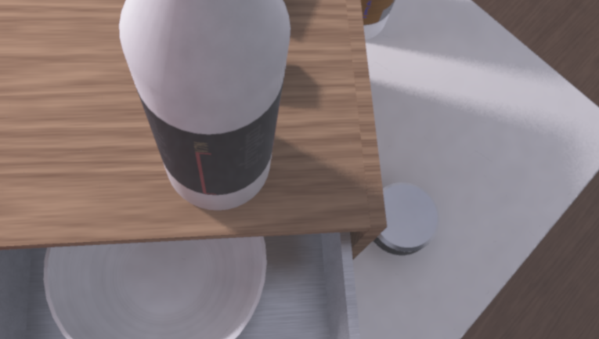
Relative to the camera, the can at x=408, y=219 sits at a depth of 73 centimeters.
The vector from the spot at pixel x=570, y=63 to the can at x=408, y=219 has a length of 149 centimeters.
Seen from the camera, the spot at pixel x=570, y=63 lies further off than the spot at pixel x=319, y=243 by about 138 centimeters.
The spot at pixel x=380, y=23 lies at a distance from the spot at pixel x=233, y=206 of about 46 centimeters.
